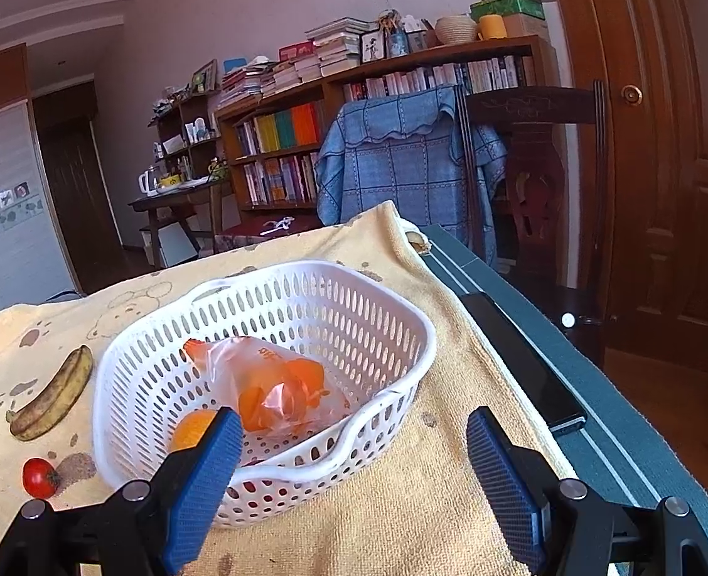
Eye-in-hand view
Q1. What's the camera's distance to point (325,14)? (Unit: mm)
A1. 1457

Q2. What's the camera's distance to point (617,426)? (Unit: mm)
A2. 182

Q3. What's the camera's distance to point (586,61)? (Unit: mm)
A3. 926

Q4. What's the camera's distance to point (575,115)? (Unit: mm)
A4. 764

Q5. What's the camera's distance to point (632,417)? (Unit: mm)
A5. 184

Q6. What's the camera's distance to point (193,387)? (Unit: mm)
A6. 246

